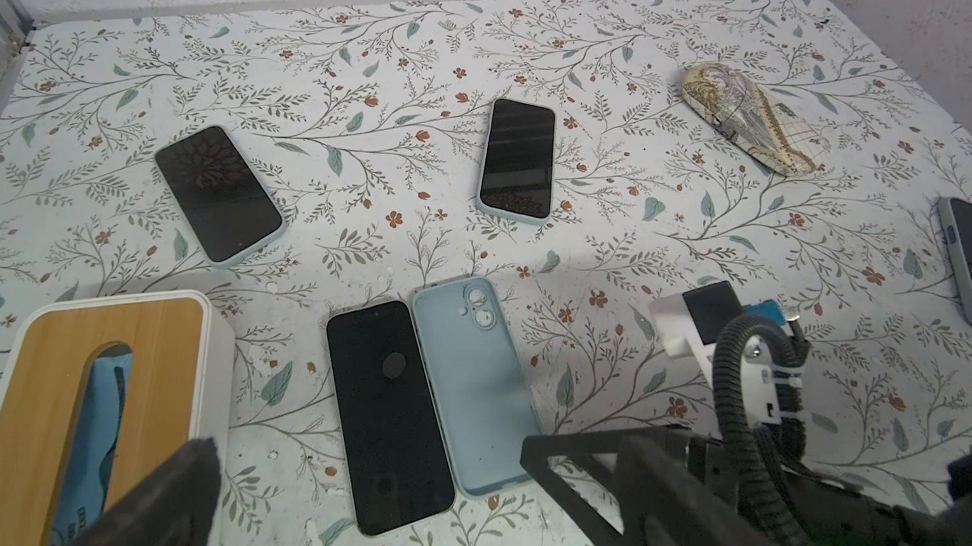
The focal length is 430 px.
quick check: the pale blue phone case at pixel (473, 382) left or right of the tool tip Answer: right
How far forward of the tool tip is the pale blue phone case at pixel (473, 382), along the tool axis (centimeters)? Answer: 18.2
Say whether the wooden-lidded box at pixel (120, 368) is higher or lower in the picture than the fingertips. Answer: higher
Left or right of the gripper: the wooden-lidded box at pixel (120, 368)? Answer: left
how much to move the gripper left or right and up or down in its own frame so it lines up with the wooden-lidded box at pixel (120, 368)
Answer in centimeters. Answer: left: 19.6, down: 11.8
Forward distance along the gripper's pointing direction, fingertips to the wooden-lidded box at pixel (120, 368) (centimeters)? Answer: 14.4
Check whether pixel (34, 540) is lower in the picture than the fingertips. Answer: yes
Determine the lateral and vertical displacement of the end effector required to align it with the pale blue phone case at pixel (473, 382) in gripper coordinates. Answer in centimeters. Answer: right: 3.9, down: 17.1
